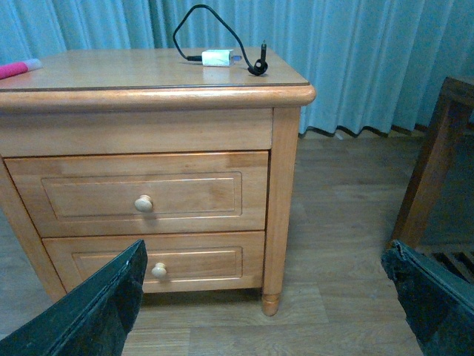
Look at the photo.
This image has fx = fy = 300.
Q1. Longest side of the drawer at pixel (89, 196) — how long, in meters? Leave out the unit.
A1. 0.371

